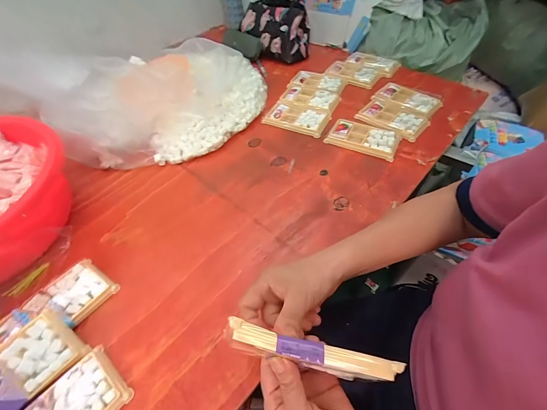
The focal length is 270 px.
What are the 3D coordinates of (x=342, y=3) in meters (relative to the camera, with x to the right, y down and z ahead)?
(0.190, -0.556, 0.734)

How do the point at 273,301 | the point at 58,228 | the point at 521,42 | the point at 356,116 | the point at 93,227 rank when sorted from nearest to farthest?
the point at 273,301, the point at 58,228, the point at 93,227, the point at 356,116, the point at 521,42

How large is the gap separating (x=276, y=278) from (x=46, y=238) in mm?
353

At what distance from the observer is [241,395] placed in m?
0.296

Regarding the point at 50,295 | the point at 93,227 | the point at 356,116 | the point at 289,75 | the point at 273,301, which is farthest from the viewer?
the point at 289,75

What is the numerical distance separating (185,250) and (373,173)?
353 millimetres

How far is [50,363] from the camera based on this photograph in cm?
30.9

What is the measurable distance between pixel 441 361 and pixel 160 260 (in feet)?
1.223

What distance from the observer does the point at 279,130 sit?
0.591 m

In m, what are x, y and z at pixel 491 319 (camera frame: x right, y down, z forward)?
(0.176, 0.092, 0.215)

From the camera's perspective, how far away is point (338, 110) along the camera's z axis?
23.96 inches

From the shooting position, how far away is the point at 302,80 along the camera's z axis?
68.4 centimetres

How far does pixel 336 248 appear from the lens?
0.972ft

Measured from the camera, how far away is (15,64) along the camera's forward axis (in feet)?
1.480

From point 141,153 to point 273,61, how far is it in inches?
18.26

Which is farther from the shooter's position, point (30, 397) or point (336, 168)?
point (336, 168)

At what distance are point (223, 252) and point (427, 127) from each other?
1.568ft

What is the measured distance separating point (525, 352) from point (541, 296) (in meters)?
0.042

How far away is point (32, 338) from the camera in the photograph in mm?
314

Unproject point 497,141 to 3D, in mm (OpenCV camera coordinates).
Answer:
(591, -166, 704)

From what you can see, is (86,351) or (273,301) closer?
(273,301)

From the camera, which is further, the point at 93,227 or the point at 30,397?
the point at 93,227

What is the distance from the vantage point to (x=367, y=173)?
19.31 inches
